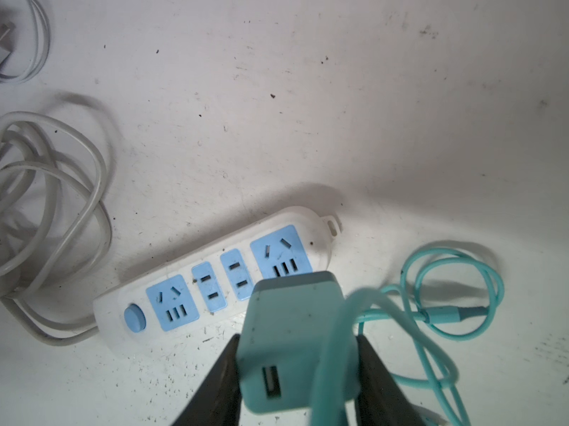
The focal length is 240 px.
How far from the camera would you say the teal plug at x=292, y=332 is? 8 centimetres
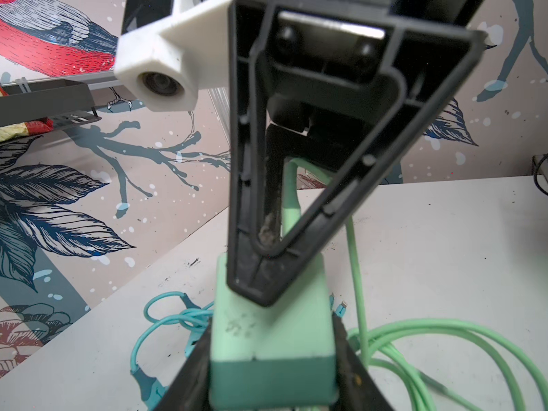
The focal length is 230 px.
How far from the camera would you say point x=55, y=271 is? 48 centimetres
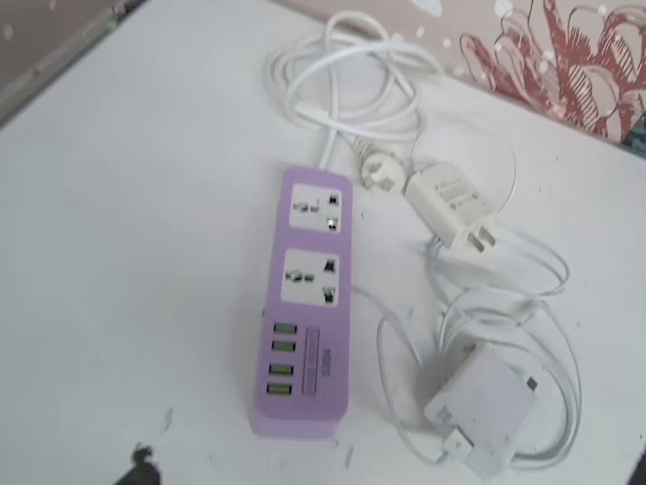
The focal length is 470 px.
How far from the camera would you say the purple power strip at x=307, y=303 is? 28 centimetres
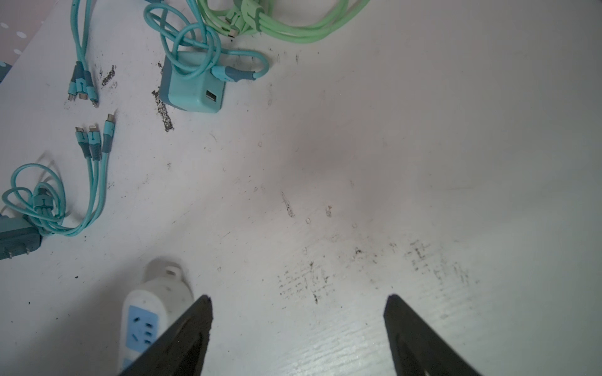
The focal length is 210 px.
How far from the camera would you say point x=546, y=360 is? 12 centimetres
